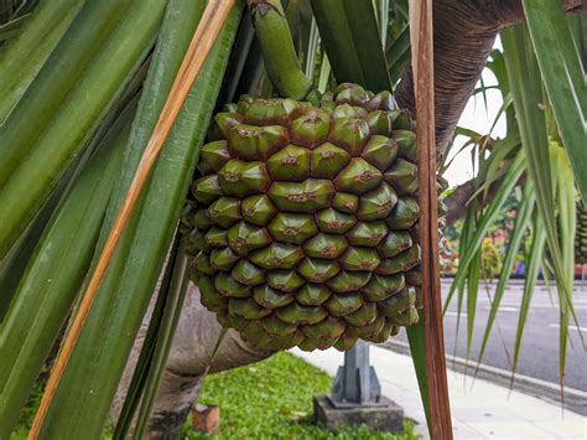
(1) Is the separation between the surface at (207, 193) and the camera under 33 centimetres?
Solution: no
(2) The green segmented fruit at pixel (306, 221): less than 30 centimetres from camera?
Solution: no
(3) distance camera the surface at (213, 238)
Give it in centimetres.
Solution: approx. 68.2 centimetres
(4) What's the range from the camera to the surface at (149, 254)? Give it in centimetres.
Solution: approx. 59.8 centimetres
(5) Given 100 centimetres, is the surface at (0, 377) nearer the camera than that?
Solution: yes
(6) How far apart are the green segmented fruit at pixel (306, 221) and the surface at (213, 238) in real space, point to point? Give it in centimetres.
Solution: approx. 7.2 centimetres
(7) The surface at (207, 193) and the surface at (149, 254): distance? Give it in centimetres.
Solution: approx. 9.8 centimetres
